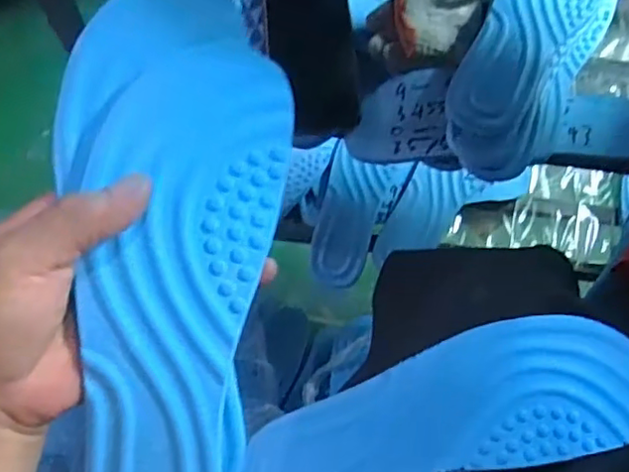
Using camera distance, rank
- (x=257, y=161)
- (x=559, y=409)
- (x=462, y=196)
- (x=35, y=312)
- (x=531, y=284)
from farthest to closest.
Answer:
(x=462, y=196) → (x=531, y=284) → (x=559, y=409) → (x=257, y=161) → (x=35, y=312)

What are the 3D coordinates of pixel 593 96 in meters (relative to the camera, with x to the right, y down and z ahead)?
(0.239, -0.119, 0.517)

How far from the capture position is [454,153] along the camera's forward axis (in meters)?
0.48

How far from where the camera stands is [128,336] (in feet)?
0.91

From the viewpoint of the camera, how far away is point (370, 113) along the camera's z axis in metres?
0.52

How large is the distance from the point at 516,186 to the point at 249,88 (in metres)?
0.50

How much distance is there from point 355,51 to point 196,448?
1.212ft

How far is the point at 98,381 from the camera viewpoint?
0.910 feet

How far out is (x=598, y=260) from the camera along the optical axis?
2.232 feet

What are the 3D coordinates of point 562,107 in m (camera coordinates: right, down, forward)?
(0.206, -0.106, 0.504)

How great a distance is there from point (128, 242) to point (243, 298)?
0.06m

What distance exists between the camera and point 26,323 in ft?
0.84

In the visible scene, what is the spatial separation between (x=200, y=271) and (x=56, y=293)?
0.194 ft

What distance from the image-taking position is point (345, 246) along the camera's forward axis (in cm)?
68.9

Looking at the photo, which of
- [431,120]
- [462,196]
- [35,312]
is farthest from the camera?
[462,196]

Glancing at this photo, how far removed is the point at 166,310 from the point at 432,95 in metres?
0.32

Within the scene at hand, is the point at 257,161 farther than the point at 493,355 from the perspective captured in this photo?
No

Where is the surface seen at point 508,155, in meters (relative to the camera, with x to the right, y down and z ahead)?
(0.148, -0.061, 0.464)

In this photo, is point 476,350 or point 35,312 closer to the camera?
point 35,312

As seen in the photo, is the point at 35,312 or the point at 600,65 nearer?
the point at 35,312

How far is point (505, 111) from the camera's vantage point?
1.524 ft

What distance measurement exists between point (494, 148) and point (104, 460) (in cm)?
34.1

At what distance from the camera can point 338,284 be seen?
2.231 ft
